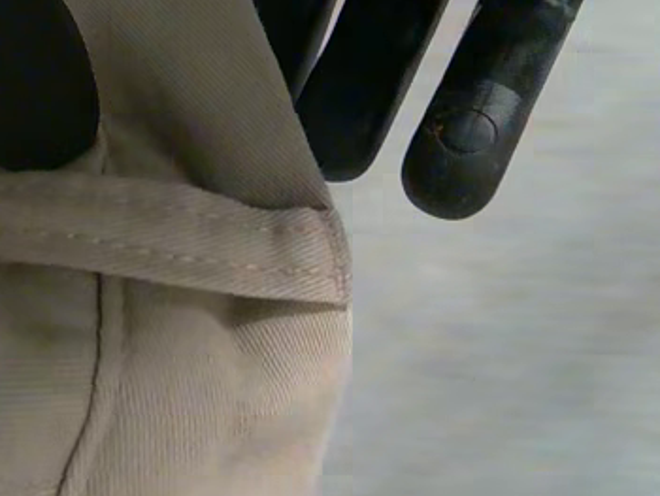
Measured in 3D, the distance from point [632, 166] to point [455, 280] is 0.139 m.
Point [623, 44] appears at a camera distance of 0.555 m.
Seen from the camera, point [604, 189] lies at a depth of 0.525 m.
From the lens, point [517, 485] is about 0.481 m away.
